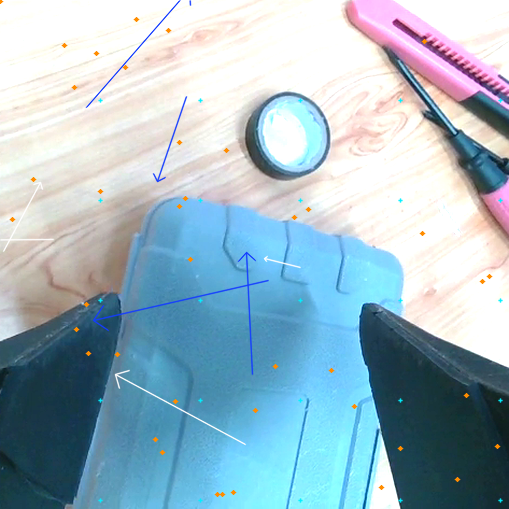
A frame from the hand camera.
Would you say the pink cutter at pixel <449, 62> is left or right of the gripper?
right
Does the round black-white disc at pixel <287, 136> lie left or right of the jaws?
right
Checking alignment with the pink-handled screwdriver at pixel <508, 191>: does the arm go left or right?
right
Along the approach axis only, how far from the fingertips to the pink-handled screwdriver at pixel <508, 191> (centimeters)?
11.2 cm
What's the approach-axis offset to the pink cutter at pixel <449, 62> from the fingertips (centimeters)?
16.5 cm
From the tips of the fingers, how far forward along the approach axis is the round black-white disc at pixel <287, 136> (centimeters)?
9.7 cm
